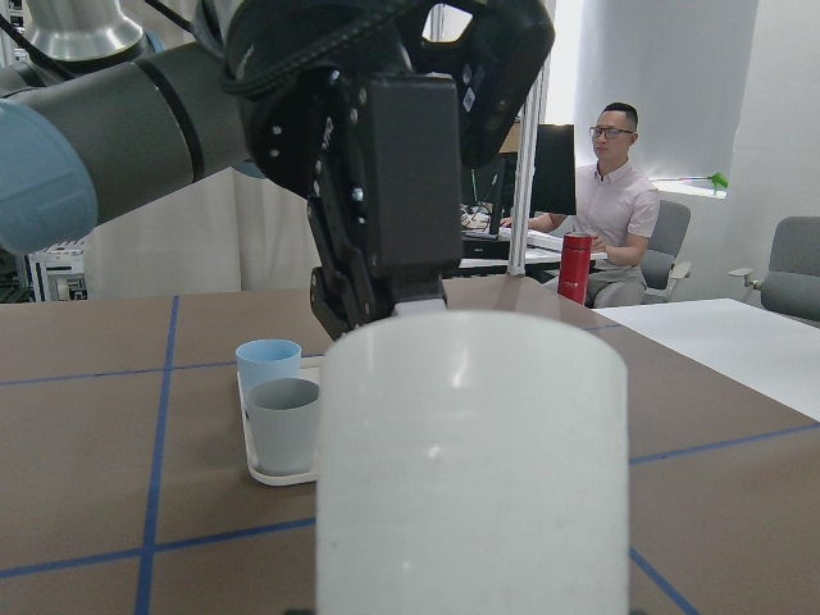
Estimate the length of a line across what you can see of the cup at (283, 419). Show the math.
Real size ~ 10.1 cm
Opposite edges: (283, 378), (283, 475)
Size in the image = 475 - 378 = 97 px
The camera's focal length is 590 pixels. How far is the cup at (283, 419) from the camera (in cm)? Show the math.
Distance from the camera = focal length * real size / size in the image = 590 * 10.1 / 97 = 61.4 cm
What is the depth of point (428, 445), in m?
0.137
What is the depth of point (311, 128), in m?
0.268
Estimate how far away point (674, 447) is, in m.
0.692
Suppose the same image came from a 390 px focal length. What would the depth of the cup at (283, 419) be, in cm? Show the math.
Distance from the camera = focal length * real size / size in the image = 390 * 10.1 / 97 = 40.6 cm
